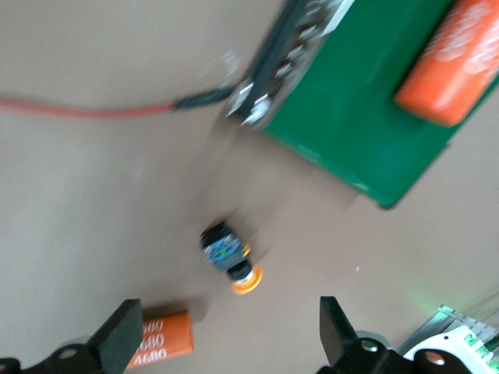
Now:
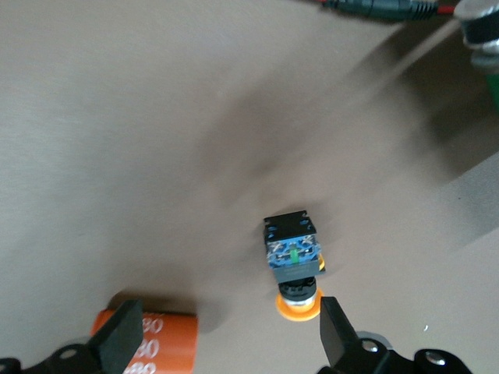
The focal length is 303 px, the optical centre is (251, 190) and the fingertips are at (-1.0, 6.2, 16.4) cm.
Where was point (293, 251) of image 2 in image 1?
[221, 249]
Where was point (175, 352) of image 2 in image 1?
[177, 339]
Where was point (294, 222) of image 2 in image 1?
[217, 231]
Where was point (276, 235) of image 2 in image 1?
[207, 243]
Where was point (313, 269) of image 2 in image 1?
[239, 256]
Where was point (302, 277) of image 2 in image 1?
[236, 264]
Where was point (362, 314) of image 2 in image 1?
[304, 274]
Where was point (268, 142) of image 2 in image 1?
[180, 189]
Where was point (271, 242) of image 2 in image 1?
[205, 248]
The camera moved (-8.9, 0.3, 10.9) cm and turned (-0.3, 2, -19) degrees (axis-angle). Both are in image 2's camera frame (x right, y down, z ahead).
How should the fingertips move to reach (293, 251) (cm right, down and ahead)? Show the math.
Match in image 1: (221, 249)
Lens distortion: small
With the camera's turn undone = (221, 249) rotated by (0.3, -2, 19) degrees = (193, 233)
Parallax in x = 193 − 293 = -100 px
Pixels from centre = 193 − 251 = -58 px
Depth = (focal length × move right − pixels from centre × move ahead) / parallax = (303 × (-8.9) − (-58) × 10.9) / (-100) = (-2696.7 − (-632.2)) / (-100) = -2064.5 / (-100) = 20.6 cm
Right of the camera = (x − centre x) × depth / focal length = (293 − 251) × 20.6 / 303 = 2.9 cm
Down from the camera = (y − centre y) × depth / focal length = (251 − 190) × 20.6 / 303 = 4.1 cm
Offset = (right, down, depth) − fingertips = (2.9, 4.1, 20.6) − (-1.0, 6.2, 16.4) = (3.9, -2.1, 4.2) cm
If I closed now, would that point be between the fingertips? no
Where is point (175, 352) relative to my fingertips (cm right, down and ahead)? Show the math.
Match in image 1: (177, 339)
Lens distortion: small
With the camera's turn undone = (177, 339) rotated by (0.3, -2, 19) degrees = (121, 305)
Parallax in x = 121 − 175 = -54 px
Pixels from centre = 121 − 251 = -130 px
Depth = (focal length × move right − pixels from centre × move ahead) / parallax = (303 × (-8.9) − (-130) × 10.9) / (-54) = (-2696.7 − (-1417)) / (-54) = -1279.7 / (-54) = 23.7 cm
Right of the camera = (x − centre x) × depth / focal length = (175 − 251) × 23.7 / 303 = -5.9 cm
Down from the camera = (y − centre y) × depth / focal length = (352 − 190) × 23.7 / 303 = 12.7 cm
Offset = (right, down, depth) − fingertips = (-5.9, 12.7, 23.7) − (-1.0, 6.2, 16.4) = (-4.9, 6.5, 7.3) cm
If I closed now, would that point be between the fingertips? no
